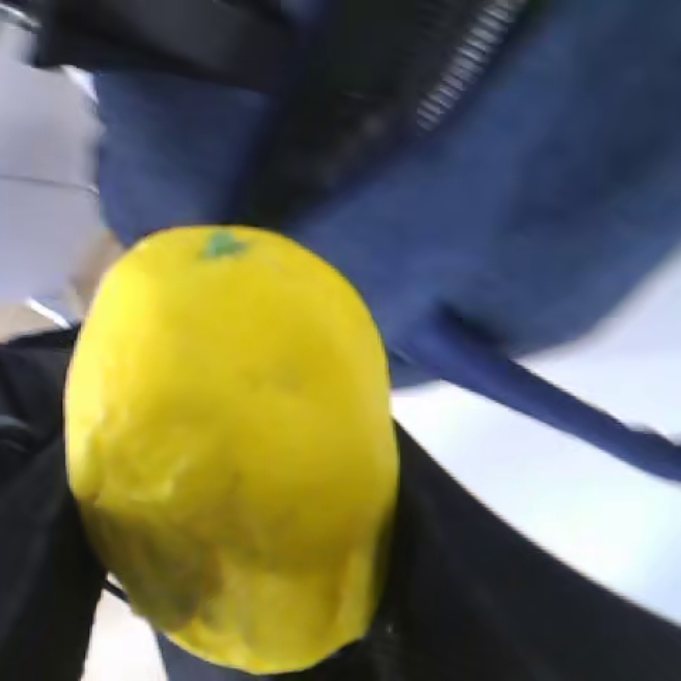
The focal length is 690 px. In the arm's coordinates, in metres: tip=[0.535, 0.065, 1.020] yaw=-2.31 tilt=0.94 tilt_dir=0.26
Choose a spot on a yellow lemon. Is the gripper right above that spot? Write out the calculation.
Yellow lemon: pixel (233, 467)
Going straight down, the gripper lands at: (675, 384)
Gap right in the image ~ 0.030 m, after correcting for the viewing angle (in raw pixels, the point is left of the landing spot)
Gap up in the image ~ 0.007 m, after correcting for the viewing angle (in raw pixels, the point is below the landing spot)
Image right, in the arm's axes = (cos(yaw), sin(yaw)) = (cos(-2.31), sin(-2.31)) = (-0.674, -0.739)
Image up, in the arm's axes = (-sin(yaw), cos(yaw)) = (0.739, -0.674)
Move = gap right * image right + gap up * image up = 0.030 * (-0.674, -0.739) + 0.007 * (0.739, -0.674) = (-0.015, -0.027) m
Target = tip + move = (0.535, 0.065) + (-0.015, -0.027) = (0.520, 0.038) m
Distance to move = sqrt((-0.015)**2 + (-0.027)**2) = 0.031 m
Lined up (within 0.02 m)? 0.031 >= 0.02, so no
